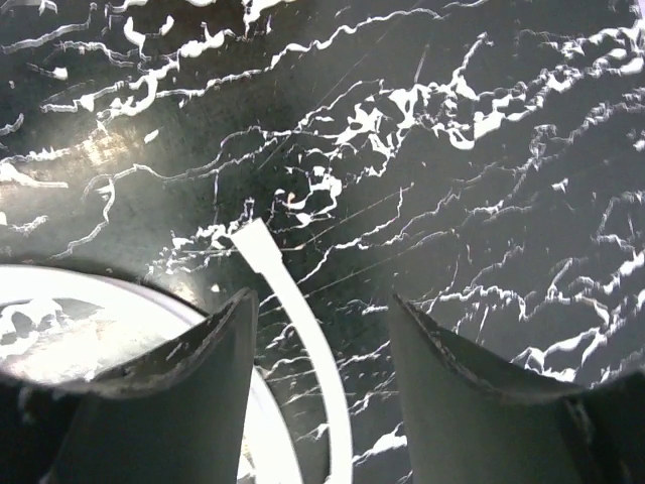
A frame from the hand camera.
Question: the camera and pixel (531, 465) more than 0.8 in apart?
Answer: yes

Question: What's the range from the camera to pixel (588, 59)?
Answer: approximately 324 mm

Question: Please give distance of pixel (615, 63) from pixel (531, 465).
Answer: approximately 401 mm

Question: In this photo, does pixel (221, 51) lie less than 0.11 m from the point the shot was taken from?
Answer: no

